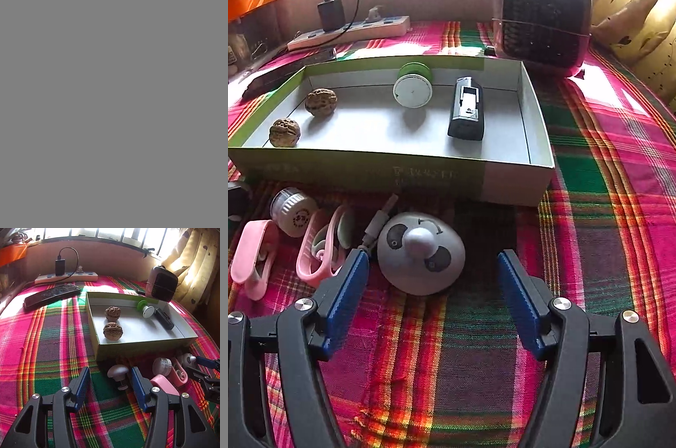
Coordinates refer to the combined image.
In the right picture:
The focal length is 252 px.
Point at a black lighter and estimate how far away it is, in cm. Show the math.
Pixel: (467, 113)
Edge pixels: (452, 106), (482, 111)
Size in the image = sqrt((482 - 452)^2 + (111 - 106)^2) = 30 px
Physical size ≈ 2.3 cm
Depth = focal length * physical size / size in the image = 252 * 2.3 / 30 = 19.3 cm
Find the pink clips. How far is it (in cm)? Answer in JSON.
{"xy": [321, 248], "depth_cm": 12.4}
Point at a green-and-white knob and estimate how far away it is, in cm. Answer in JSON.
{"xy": [412, 88], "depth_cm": 20.3}
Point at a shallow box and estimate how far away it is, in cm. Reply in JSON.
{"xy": [538, 170], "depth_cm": 12.2}
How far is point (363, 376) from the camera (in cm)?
9.2
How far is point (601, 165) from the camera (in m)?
0.166
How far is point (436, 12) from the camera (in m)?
0.475
